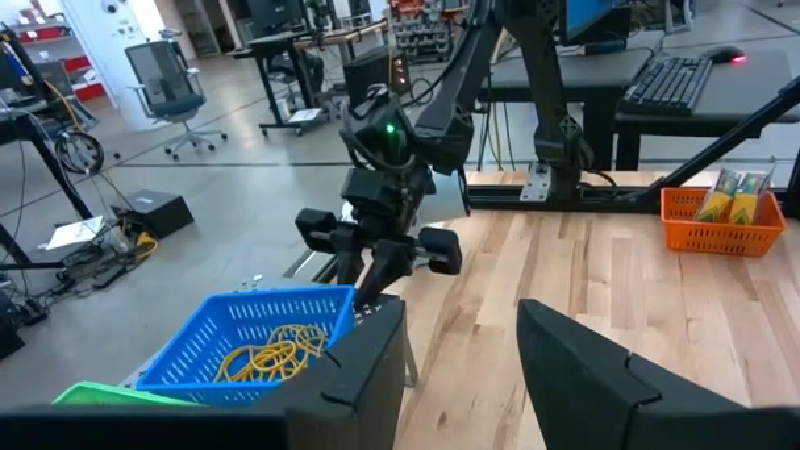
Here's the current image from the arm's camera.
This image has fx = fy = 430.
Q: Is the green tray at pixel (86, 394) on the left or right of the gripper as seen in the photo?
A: Left, no doubt.
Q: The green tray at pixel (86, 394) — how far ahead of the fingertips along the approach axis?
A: 17.7 centimetres forward.
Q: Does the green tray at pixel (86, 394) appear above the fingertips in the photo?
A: No.
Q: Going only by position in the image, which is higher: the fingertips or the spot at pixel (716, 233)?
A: The spot at pixel (716, 233) is higher in the image.
